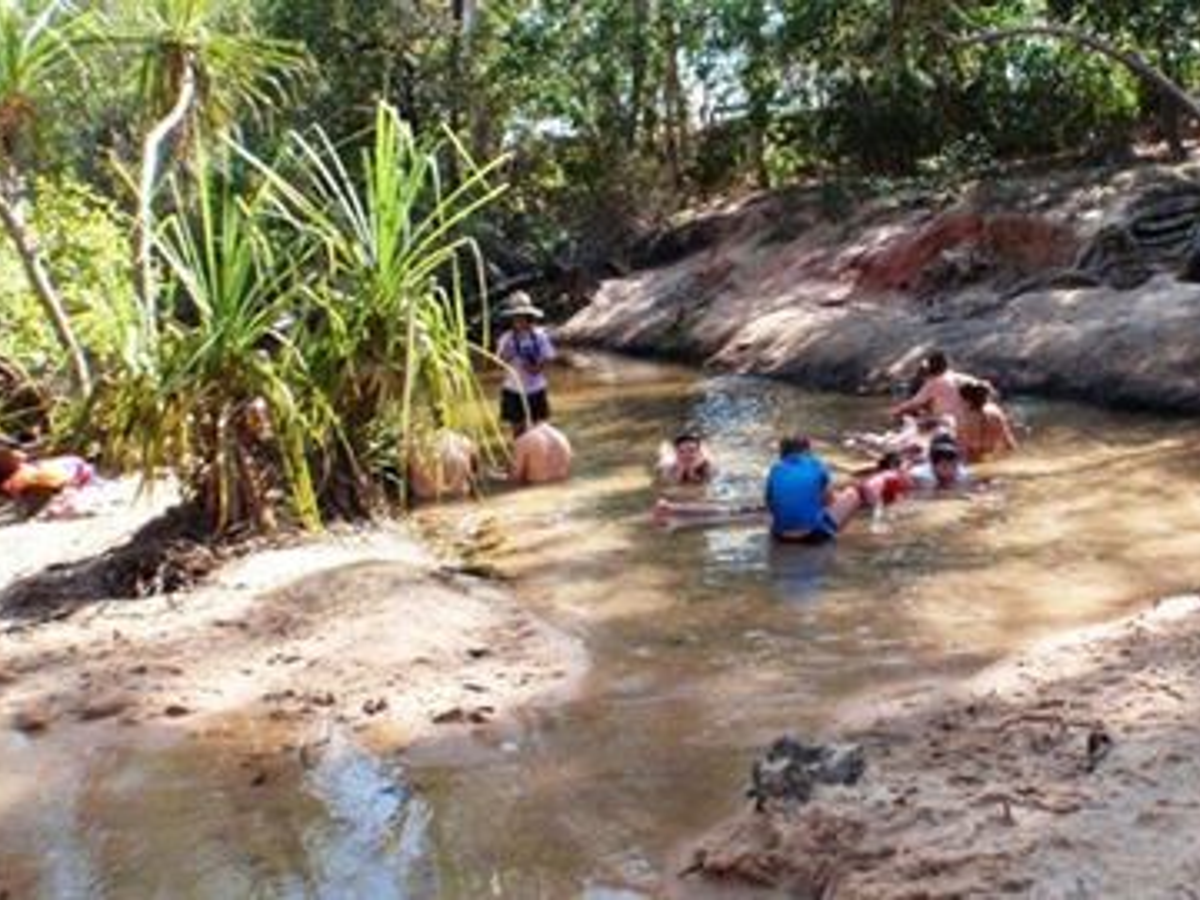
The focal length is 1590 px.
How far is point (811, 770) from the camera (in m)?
4.465
